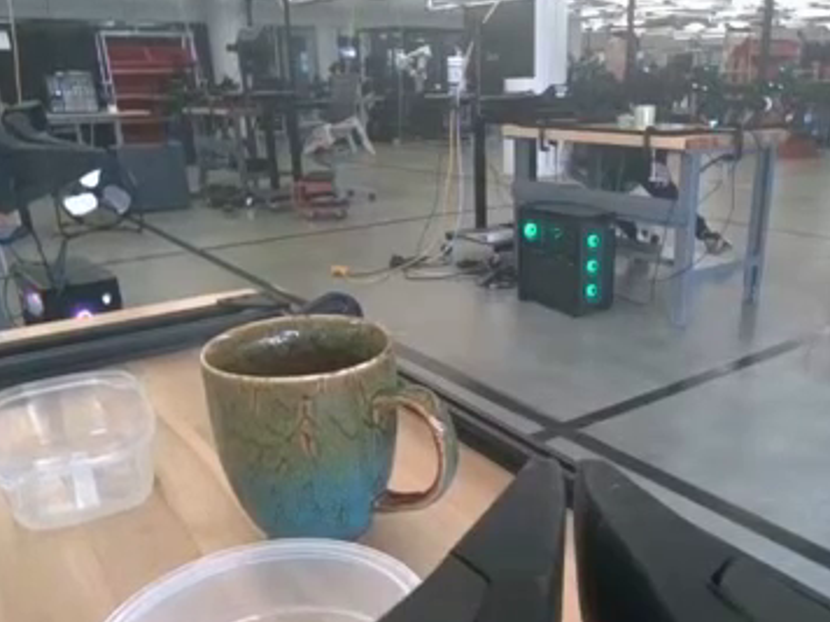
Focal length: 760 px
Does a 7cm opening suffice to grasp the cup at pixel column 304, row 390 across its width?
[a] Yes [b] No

[b] No

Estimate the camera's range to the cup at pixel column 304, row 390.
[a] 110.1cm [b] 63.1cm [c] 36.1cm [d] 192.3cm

[c] 36.1cm

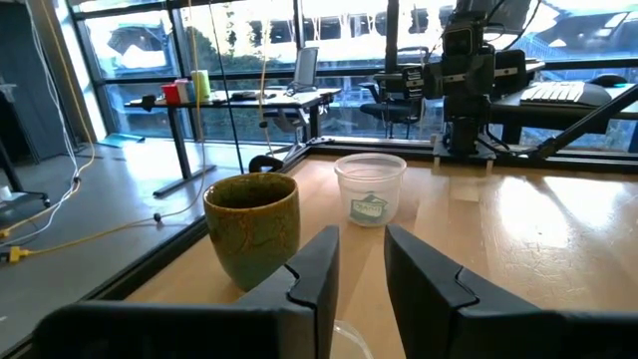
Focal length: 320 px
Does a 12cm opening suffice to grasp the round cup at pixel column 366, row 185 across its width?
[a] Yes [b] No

[a] Yes

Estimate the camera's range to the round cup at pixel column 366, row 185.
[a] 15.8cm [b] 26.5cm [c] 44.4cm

[c] 44.4cm

